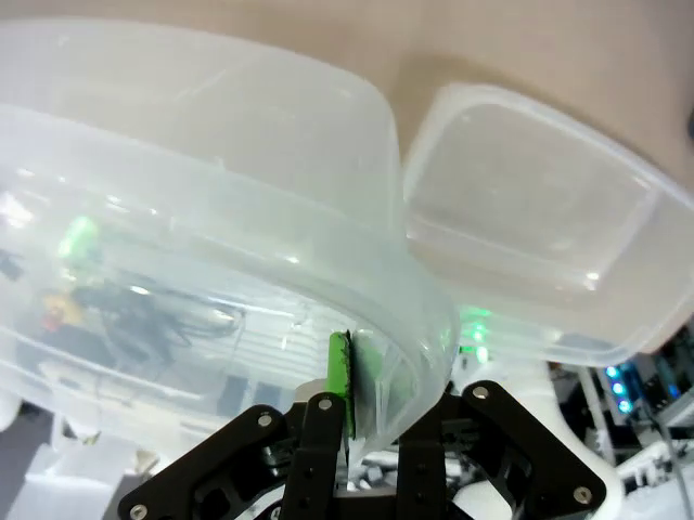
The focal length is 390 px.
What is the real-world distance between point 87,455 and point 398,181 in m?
0.900

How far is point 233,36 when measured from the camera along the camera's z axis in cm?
26.6

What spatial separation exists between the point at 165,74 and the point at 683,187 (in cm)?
53.7

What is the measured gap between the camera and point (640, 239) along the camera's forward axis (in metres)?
0.371

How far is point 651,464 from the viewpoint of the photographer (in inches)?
43.78

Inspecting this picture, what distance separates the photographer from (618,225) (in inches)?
14.27

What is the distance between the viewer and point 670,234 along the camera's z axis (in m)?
0.361

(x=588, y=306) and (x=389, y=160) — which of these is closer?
(x=389, y=160)

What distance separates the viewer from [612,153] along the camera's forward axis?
30.9 cm

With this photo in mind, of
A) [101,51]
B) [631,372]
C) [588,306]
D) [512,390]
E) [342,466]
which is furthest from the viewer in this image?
[631,372]

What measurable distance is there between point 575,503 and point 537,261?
37.5cm

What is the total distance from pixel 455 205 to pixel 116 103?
323 mm

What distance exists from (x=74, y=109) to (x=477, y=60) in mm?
348

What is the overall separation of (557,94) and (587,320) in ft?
1.037

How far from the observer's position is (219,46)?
0.887 feet

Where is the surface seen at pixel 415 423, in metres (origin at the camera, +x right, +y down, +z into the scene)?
(0.019, 0.044, 0.103)

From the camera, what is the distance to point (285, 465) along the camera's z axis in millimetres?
105

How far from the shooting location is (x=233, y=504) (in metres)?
0.093

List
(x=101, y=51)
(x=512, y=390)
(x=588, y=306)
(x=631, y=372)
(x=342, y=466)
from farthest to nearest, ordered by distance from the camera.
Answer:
(x=631, y=372)
(x=512, y=390)
(x=588, y=306)
(x=101, y=51)
(x=342, y=466)

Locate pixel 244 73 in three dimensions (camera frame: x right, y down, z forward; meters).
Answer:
(-0.082, -0.154, 0.279)

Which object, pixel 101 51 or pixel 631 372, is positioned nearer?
pixel 101 51

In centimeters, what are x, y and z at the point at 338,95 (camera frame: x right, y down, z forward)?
(-0.7, -13.7, 29.4)
